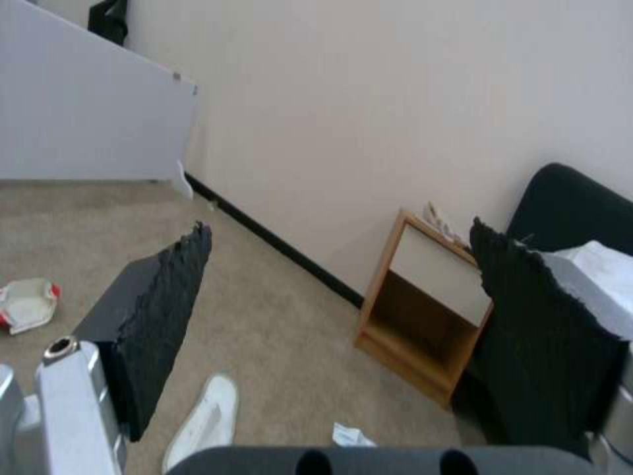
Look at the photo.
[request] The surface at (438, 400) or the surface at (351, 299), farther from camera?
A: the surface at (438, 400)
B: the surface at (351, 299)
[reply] B
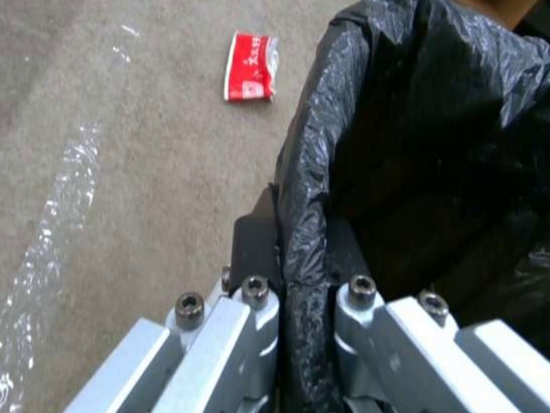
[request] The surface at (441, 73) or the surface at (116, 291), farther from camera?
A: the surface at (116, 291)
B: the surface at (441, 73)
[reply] A
